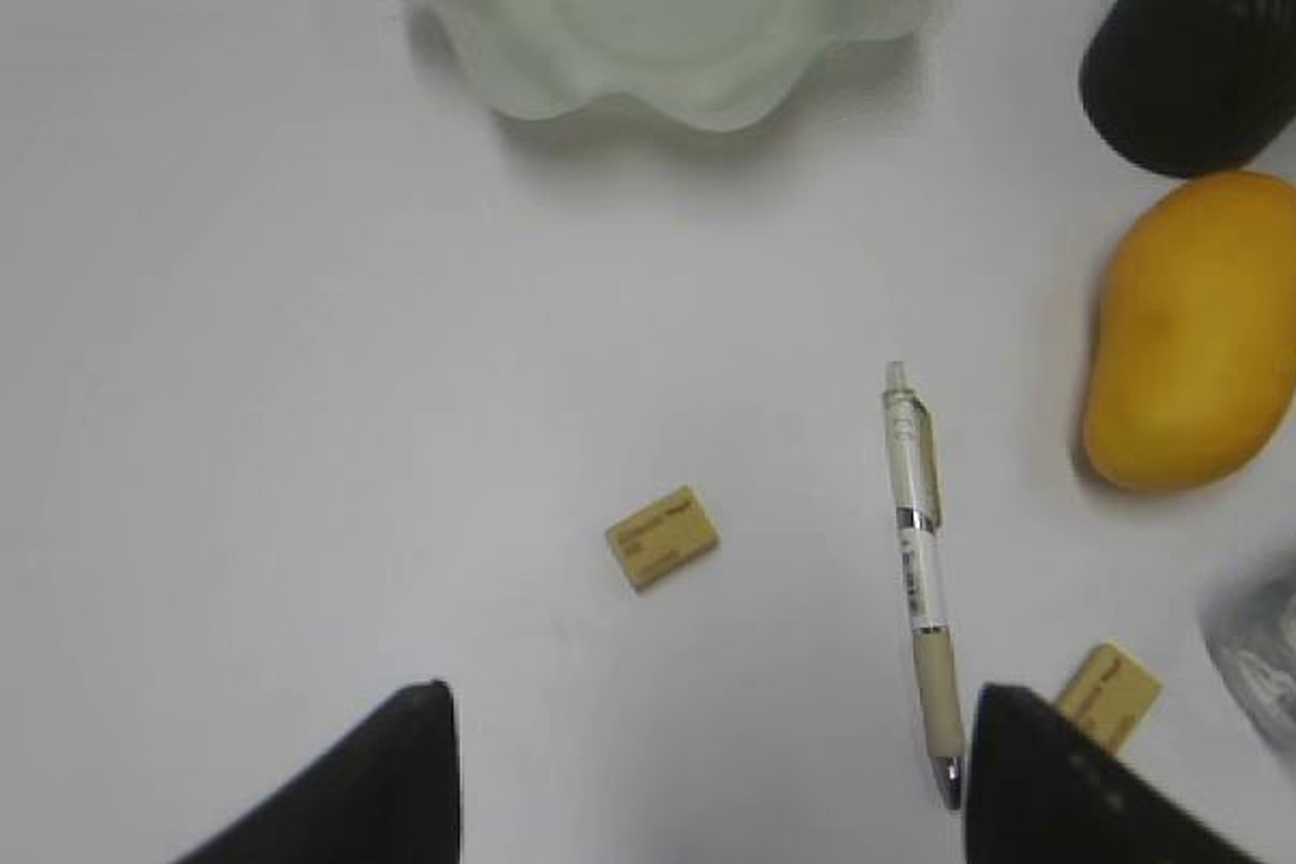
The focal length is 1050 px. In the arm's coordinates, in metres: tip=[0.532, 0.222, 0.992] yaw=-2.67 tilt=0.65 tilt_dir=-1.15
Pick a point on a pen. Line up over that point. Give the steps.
Pen: pixel (916, 572)
Going straight down, the gripper lands at: (669, 774)
Offset right in the image ≈ 0.078 m
Offset up in the image ≈ 0.062 m
Image right, in the arm's axes = (cos(yaw), sin(yaw)) = (cos(-2.67), sin(-2.67)) = (-0.891, -0.454)
Image up, in the arm's axes = (-sin(yaw), cos(yaw)) = (0.454, -0.891)
Move = offset right × image right + offset up × image up = 0.078 × (-0.891, -0.454) + 0.062 × (0.454, -0.891) = (-0.041, -0.091) m
Target = tip + move = (0.532, 0.222) + (-0.041, -0.091) = (0.491, 0.131) m
Length of the move = √((-0.041)² + (-0.091)²) = 0.100 m
Lined up to begin with (within 0.02 m)? 0.100 ≥ 0.02, so no
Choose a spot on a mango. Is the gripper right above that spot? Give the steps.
Mango: pixel (1202, 327)
Going straight down, the gripper lands at: (669, 774)
Offset right in the image ≈ 0.157 m
Offset up in the image ≈ 0.131 m
Image right, in the arm's axes = (cos(yaw), sin(yaw)) = (cos(-2.67), sin(-2.67)) = (-0.891, -0.454)
Image up, in the arm's axes = (-sin(yaw), cos(yaw)) = (0.454, -0.891)
Move = offset right × image right + offset up × image up = 0.157 × (-0.891, -0.454) + 0.131 × (0.454, -0.891) = (-0.080, -0.188) m
Target = tip + move = (0.532, 0.222) + (-0.080, -0.188) = (0.452, 0.034) m
Length of the move = √((-0.080)² + (-0.188)²) = 0.204 m
Lined up (within 0.02 m)? 0.204 ≥ 0.02, so no
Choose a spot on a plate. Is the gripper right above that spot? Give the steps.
Plate: pixel (667, 56)
Going straight down, the gripper lands at: (669, 774)
Offset right in the image ≈ -0.005 m
Offset up in the image ≈ 0.257 m
Image right, in the arm's axes = (cos(yaw), sin(yaw)) = (cos(-2.67), sin(-2.67)) = (-0.891, -0.454)
Image up, in the arm's axes = (-sin(yaw), cos(yaw)) = (0.454, -0.891)
Move = offset right × image right + offset up × image up = -0.005 × (-0.891, -0.454) + 0.257 × (0.454, -0.891) = (0.121, -0.227) m
Target = tip + move = (0.532, 0.222) + (0.121, -0.227) = (0.653, -0.005) m
Length of the move = √(0.121² + (-0.227)²) = 0.257 m
Lined up (within 0.02 m)? 0.257 ≥ 0.02, so no
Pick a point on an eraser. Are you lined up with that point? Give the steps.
Eraser: pixel (663, 536)
Going straight down, the gripper lands at: (669, 774)
Offset right in the image ≈ -0.003 m
Offset up in the image ≈ 0.072 m
Image right, in the arm's axes = (cos(yaw), sin(yaw)) = (cos(-2.67), sin(-2.67)) = (-0.891, -0.454)
Image up, in the arm's axes = (-sin(yaw), cos(yaw)) = (0.454, -0.891)
Move = offset right × image right + offset up × image up = -0.003 × (-0.891, -0.454) + 0.072 × (0.454, -0.891) = (0.035, -0.063) m
Target = tip + move = (0.532, 0.222) + (0.035, -0.063) = (0.567, 0.159) m
Length of the move = √(0.035² + (-0.063)²) = 0.072 m
Lined up (within 0.02 m)? 0.072 ≥ 0.02, so no
